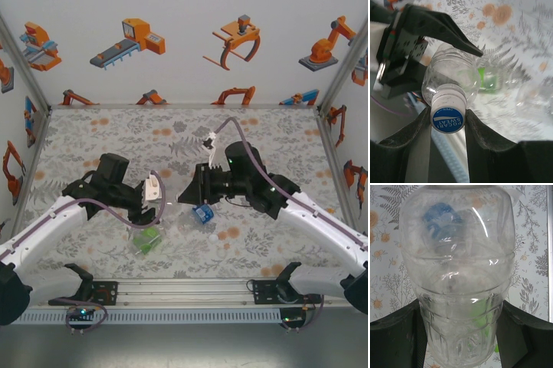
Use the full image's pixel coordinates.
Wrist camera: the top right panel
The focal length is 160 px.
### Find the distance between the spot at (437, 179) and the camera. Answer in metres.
The spot at (437, 179) sits about 0.069 m away.

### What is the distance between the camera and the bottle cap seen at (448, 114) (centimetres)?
I'd estimate 12.7 cm.

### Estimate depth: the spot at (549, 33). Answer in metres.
Approximately 0.320 m.

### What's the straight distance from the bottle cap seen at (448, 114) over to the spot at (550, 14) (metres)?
roughly 0.309 m

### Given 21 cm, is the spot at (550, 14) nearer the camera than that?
No

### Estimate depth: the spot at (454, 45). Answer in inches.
It's about 8.0 in away.

